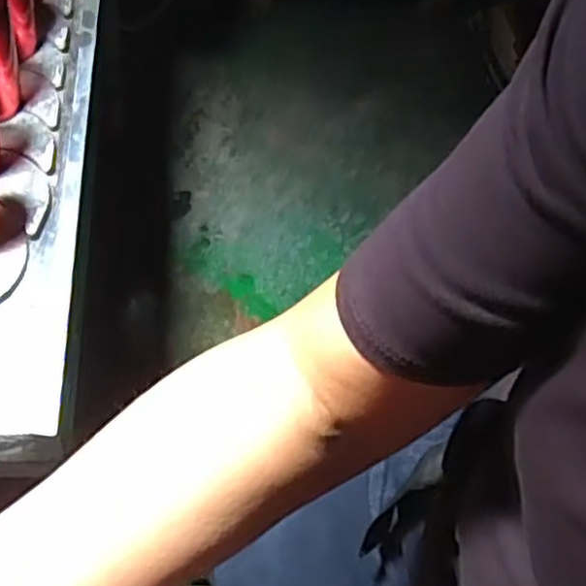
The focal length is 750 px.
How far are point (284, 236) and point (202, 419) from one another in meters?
1.52

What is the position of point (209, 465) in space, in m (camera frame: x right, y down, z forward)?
(-0.036, 0.072, 0.323)

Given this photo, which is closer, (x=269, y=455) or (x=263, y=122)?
(x=269, y=455)

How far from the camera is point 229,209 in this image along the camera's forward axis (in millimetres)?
1786

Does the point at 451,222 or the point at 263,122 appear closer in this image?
the point at 451,222

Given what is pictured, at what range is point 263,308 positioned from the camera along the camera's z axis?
1.74 metres

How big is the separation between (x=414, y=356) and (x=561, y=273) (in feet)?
0.21

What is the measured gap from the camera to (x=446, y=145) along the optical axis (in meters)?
2.20

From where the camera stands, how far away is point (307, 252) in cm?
186.7

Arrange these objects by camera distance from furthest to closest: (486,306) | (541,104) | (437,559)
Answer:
(437,559) > (486,306) > (541,104)

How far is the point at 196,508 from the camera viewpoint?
0.32m

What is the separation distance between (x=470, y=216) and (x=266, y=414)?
0.12 m

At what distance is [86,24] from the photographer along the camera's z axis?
40.56 inches

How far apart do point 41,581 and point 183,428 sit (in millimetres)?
84

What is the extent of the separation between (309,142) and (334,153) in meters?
0.08

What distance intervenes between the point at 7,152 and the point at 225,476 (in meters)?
0.68

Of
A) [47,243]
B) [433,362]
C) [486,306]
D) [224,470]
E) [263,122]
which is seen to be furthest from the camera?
[263,122]

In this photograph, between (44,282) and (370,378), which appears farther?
(44,282)

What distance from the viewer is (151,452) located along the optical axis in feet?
1.09

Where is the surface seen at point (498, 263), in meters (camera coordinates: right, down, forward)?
(0.066, -0.010, 0.255)

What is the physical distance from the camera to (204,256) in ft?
5.64

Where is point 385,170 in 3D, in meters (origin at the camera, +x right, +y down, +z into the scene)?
(0.249, -0.340, 2.079)

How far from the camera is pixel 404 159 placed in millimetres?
2111
